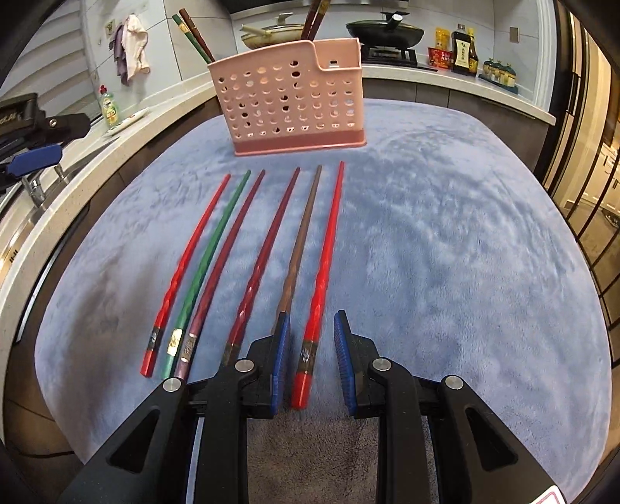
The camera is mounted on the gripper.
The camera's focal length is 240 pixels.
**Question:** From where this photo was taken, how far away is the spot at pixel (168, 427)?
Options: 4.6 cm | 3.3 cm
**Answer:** 4.6 cm

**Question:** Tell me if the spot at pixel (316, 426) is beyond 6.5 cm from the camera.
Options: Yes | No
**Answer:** Yes

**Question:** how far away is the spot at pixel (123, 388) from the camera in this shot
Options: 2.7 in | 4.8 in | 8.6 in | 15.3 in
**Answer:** 4.8 in

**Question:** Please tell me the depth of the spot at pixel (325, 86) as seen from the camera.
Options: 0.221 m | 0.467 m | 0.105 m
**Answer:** 0.221 m

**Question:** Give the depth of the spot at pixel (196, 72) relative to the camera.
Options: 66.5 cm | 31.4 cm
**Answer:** 66.5 cm

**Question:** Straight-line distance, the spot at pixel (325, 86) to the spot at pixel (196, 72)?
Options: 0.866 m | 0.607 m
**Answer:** 0.866 m

